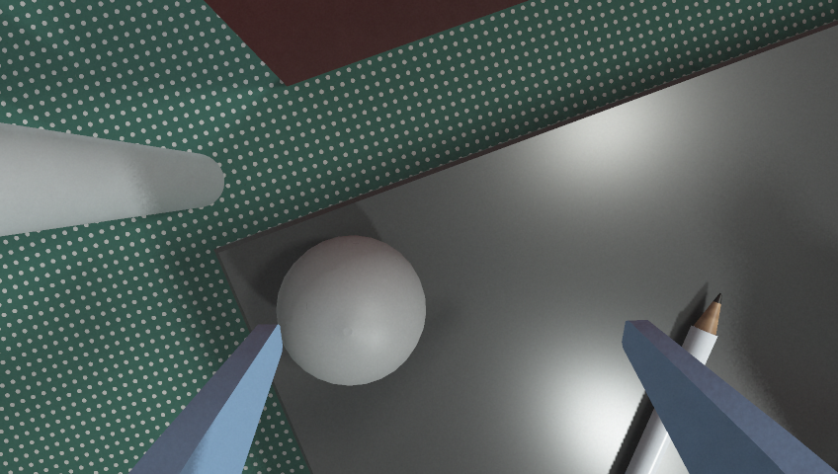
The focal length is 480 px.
Quick one: lateral offset from the jaws to the spot at [777, 325] (mm)?
right 164 mm
Lateral offset direction of the ball relative to the TCP: left or right?
left
How much should the hand move up or down, in its own frame, to line up with the marker (mm)?
down 88 mm
Distance from the end of the fingers to the spot at [318, 314], please. (in mm)
46 mm
